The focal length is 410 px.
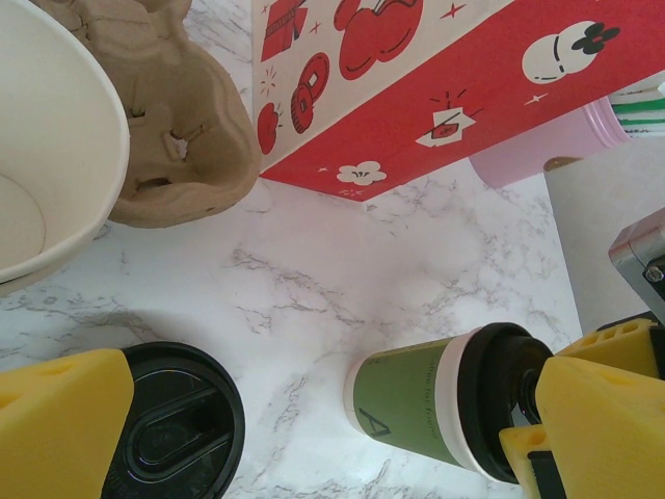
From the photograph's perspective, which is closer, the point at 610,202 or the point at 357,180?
the point at 357,180

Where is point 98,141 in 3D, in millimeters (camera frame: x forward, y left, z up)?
(131, 76, 34)

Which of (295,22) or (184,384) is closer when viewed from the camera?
(184,384)

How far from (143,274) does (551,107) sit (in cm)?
25.7

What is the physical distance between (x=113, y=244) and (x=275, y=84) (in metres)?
0.159

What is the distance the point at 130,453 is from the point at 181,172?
0.522 ft

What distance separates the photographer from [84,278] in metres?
0.219

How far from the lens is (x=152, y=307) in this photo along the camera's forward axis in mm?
237

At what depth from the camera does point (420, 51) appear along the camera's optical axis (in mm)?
193

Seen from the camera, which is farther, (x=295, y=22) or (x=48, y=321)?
(x=295, y=22)

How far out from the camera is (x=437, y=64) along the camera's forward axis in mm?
193

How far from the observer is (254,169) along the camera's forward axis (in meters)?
0.241

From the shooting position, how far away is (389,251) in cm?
37.9

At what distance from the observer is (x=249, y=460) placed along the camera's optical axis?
0.824 feet

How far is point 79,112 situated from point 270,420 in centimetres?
21.2

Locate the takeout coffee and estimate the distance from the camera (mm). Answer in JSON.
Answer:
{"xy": [400, 399], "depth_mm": 254}

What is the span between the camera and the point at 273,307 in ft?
0.944

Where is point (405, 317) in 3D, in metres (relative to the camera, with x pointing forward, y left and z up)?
(0.371, -0.068, -0.064)
